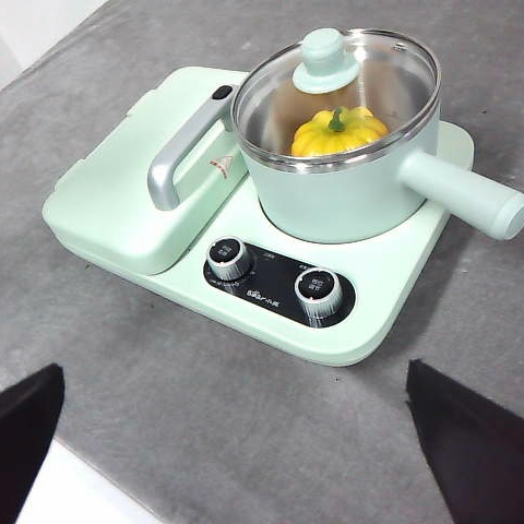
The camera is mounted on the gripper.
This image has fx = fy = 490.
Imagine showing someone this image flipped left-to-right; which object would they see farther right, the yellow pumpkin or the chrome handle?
The chrome handle.
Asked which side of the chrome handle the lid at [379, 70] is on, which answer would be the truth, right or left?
Right.
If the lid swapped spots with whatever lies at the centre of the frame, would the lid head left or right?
Left.
